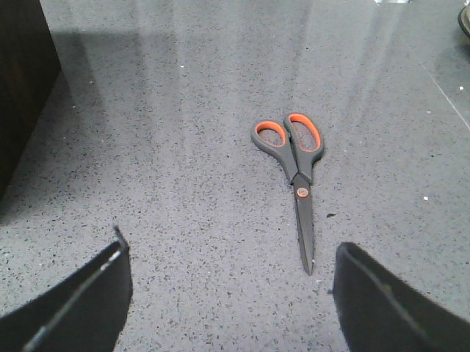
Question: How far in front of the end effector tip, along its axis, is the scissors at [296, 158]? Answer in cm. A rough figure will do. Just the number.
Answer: 26

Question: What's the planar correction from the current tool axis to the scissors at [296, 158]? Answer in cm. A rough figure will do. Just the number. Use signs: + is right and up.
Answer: 6, -5

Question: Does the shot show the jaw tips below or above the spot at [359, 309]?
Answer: above

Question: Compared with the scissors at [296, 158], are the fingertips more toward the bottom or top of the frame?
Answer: bottom

